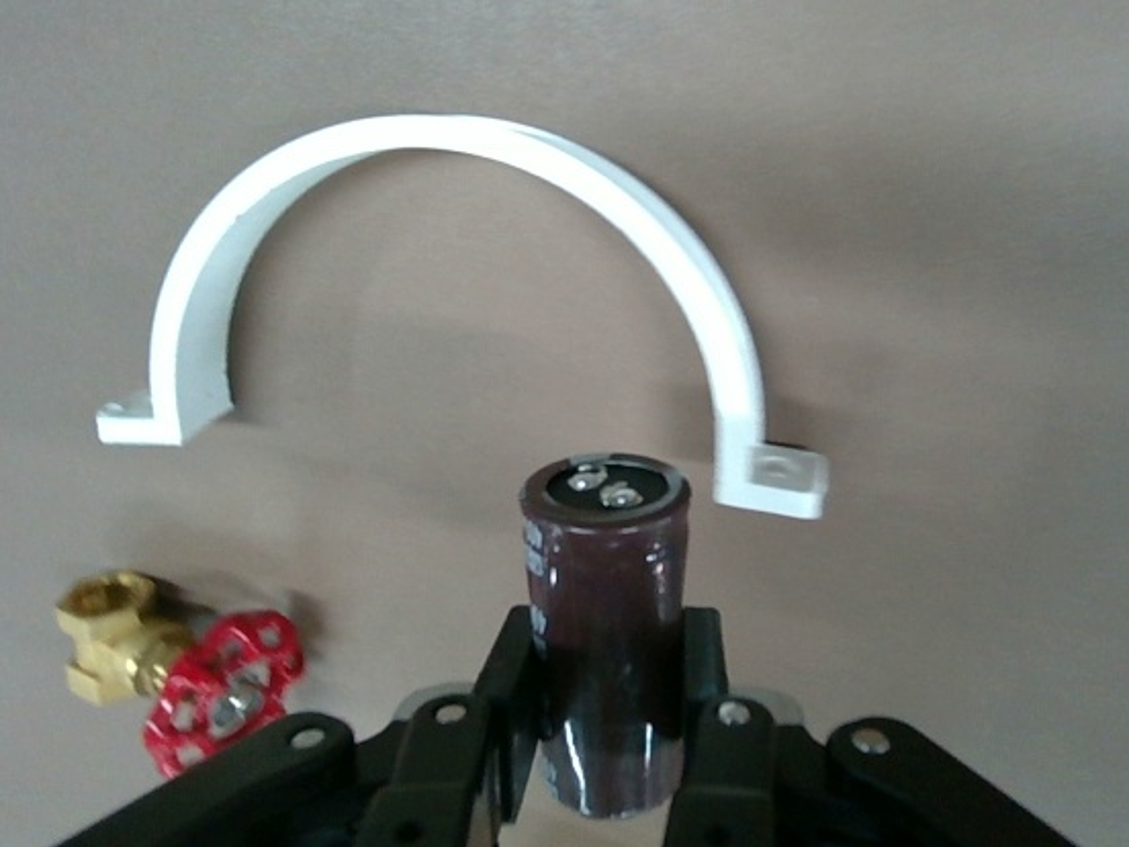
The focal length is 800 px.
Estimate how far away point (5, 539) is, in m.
0.265
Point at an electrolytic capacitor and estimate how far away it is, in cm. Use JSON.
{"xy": [600, 635], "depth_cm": 13.5}
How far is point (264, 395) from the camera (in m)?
0.235
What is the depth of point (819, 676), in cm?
24.6
